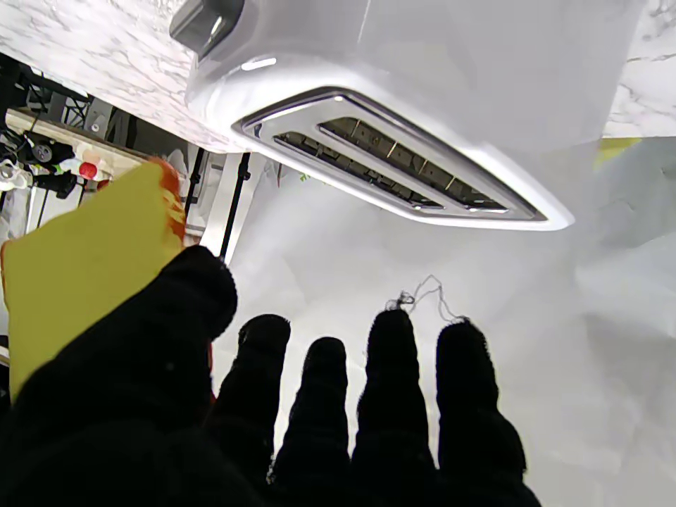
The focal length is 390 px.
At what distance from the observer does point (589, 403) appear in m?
0.641

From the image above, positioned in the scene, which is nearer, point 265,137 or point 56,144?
point 265,137

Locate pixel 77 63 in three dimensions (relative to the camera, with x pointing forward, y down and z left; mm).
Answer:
(614, -317, 434)

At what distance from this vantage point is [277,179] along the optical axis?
1048 millimetres

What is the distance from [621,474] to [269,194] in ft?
2.956

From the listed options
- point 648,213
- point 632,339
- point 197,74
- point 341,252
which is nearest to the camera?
point 197,74

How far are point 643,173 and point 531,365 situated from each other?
38.8 cm

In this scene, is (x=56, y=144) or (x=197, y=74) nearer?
(x=197, y=74)

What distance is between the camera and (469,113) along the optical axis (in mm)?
152

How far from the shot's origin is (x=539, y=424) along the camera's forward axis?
2.184 feet

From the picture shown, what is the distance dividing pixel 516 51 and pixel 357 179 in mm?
125

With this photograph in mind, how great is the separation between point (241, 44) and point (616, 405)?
0.737 meters

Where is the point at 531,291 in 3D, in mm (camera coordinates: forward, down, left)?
(762, 73, -363)

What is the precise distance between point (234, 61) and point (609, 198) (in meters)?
0.797

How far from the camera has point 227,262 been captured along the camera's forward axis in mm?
1076

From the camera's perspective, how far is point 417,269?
824mm

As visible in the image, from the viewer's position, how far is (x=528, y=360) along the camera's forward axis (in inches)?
28.60

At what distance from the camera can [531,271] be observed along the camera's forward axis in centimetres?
76.5

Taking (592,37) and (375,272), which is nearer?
(592,37)

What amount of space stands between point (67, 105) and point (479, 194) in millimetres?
1764

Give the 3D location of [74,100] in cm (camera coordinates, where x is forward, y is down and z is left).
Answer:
(146.6, -61.3, 105.1)

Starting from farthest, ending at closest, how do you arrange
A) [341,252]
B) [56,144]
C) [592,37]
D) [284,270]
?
[56,144] > [284,270] > [341,252] > [592,37]

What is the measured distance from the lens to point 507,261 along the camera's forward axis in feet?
2.546
